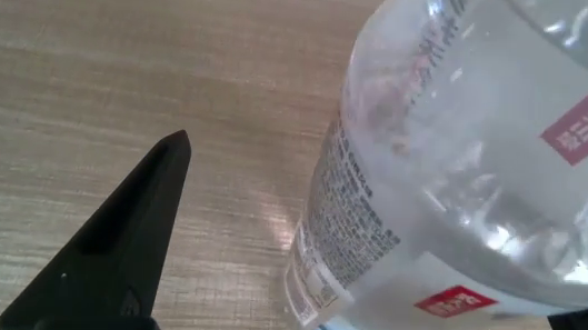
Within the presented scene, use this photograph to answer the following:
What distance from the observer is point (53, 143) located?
0.583 ft

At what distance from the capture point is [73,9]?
8.61 inches

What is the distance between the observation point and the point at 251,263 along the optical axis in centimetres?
16.9

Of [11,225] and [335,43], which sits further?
[335,43]

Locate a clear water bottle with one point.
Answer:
(470, 149)

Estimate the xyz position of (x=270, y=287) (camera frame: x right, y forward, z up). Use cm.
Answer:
(-1.1, 16.6, -5.6)

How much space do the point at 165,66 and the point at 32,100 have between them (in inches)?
2.71

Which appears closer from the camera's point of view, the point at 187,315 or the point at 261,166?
the point at 187,315

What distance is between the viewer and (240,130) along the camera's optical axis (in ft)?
0.663

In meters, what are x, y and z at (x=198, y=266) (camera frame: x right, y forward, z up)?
(-0.043, 0.164, -0.045)

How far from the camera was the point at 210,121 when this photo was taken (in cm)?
20.1

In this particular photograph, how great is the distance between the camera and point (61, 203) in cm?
16.5

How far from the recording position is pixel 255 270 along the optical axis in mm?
168

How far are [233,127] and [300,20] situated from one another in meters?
0.104

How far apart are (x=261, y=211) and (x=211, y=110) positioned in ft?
0.216

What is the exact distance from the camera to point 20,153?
172 mm

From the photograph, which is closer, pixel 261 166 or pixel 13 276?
pixel 13 276

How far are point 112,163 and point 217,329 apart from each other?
93 millimetres
